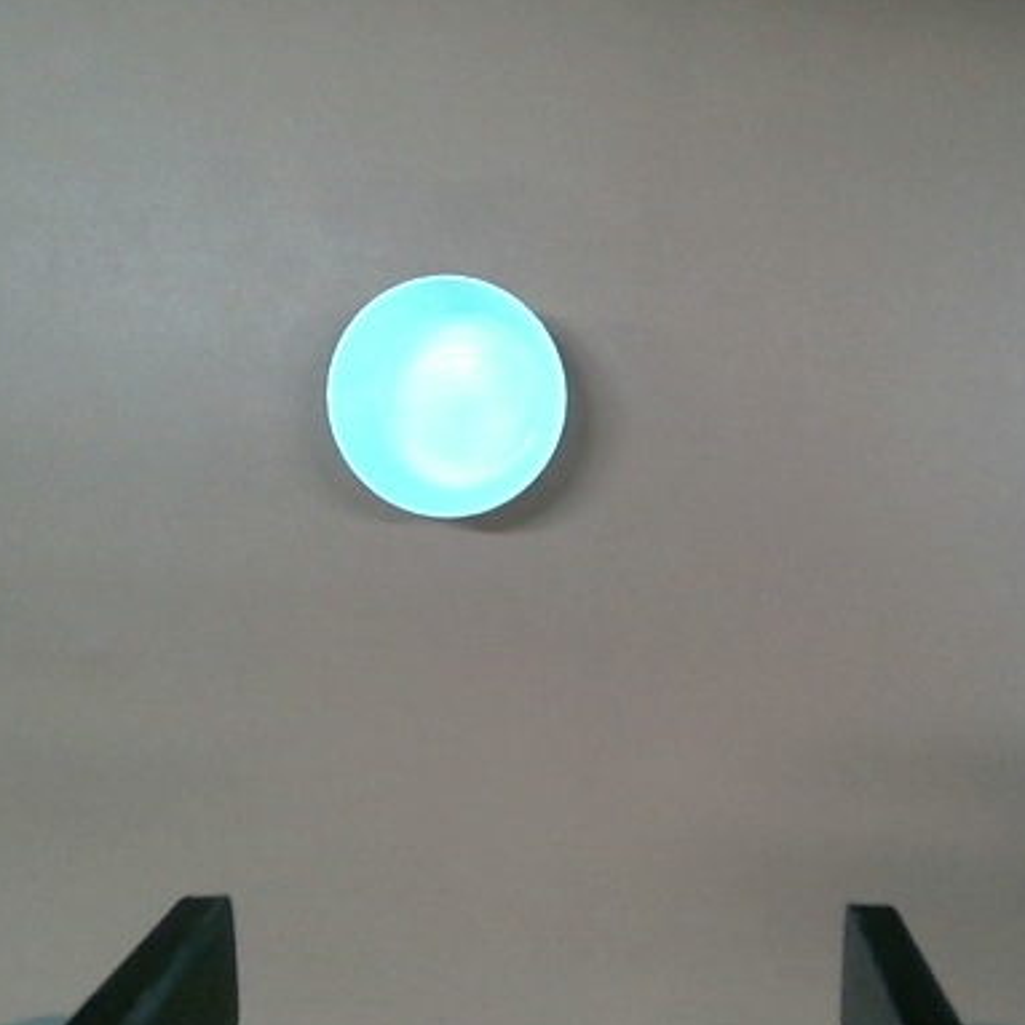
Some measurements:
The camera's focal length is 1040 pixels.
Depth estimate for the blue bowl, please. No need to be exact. 559 millimetres
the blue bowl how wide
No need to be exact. 122 millimetres
